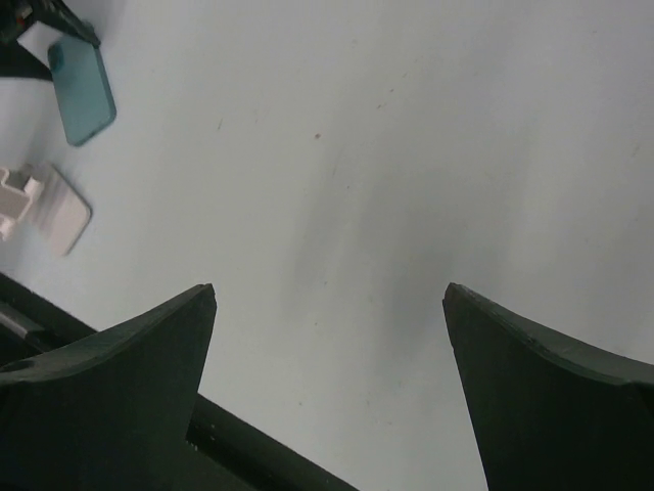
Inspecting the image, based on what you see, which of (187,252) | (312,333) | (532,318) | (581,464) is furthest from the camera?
(187,252)

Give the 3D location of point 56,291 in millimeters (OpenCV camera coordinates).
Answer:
(-303, 47, 436)

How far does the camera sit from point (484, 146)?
28.9 centimetres

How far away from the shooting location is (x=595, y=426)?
0.212 feet

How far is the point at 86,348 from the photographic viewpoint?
0.289ft

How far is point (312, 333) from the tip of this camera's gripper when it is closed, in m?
0.179

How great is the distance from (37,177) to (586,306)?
1.848ft

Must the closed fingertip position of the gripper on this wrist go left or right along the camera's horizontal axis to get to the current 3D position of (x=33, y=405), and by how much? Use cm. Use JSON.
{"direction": "left", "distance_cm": 4.4}

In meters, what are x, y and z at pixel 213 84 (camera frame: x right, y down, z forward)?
(-0.116, -0.161, 0.390)

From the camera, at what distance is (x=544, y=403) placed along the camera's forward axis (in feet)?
0.262

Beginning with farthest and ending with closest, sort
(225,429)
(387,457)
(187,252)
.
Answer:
(187,252)
(225,429)
(387,457)

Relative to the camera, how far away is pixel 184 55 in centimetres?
40.9

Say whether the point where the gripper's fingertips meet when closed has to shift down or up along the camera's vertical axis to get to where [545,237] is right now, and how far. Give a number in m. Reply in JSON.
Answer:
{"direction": "up", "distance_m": 0.024}

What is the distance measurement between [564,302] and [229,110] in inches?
12.69

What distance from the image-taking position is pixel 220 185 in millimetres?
372

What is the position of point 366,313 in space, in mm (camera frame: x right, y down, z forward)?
(27, 50, 307)

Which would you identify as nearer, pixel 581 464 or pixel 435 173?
pixel 581 464

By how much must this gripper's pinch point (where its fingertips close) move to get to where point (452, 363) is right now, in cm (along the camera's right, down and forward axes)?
(8.6, 6.4, 13.0)

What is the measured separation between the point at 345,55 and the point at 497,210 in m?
0.183

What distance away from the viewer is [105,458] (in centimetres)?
8.0

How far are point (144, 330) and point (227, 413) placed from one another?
27.7 cm

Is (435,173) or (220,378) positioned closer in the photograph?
(435,173)

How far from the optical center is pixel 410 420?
0.285m

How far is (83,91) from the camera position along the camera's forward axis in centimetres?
45.2

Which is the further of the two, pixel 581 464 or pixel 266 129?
pixel 266 129

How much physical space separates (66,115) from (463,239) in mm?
464

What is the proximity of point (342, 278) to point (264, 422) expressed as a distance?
0.446ft
